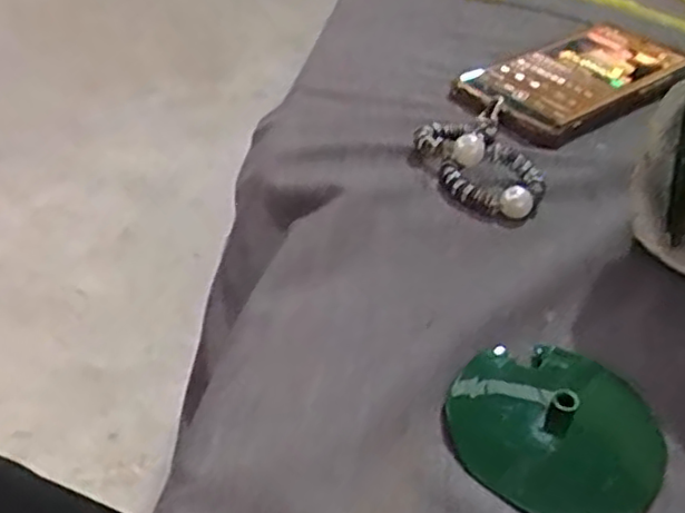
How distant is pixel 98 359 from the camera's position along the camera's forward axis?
117.7 cm

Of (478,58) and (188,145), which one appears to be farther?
(188,145)

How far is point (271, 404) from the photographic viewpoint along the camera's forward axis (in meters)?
0.266

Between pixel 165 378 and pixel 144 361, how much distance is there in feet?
0.184

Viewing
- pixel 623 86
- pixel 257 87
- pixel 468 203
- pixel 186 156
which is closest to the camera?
pixel 468 203

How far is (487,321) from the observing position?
0.308 metres

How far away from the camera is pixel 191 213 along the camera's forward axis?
1408 mm

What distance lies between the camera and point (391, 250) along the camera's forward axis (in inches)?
13.24

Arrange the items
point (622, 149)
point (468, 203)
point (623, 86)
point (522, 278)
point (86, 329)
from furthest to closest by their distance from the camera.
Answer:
point (86, 329) → point (623, 86) → point (622, 149) → point (468, 203) → point (522, 278)

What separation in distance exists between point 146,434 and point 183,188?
552 millimetres

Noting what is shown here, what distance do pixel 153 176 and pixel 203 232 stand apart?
0.223 metres

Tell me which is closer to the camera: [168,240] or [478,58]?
[478,58]

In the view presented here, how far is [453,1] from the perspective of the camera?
58.6 cm

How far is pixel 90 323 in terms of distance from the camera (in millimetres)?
1223

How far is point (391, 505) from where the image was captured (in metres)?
0.240

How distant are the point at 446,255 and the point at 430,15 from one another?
293 millimetres

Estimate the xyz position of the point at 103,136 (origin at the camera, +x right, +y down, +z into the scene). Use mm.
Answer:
(-496, -250, 1560)

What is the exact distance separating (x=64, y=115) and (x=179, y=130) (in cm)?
24.0

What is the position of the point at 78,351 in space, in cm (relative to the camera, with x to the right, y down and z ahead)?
(-41.5, 14.9, 118.9)

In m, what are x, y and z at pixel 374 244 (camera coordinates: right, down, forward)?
(0.015, -0.006, 0.338)

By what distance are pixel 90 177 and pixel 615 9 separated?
1172mm

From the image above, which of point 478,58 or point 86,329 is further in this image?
point 86,329

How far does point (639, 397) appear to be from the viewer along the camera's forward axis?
0.943 feet
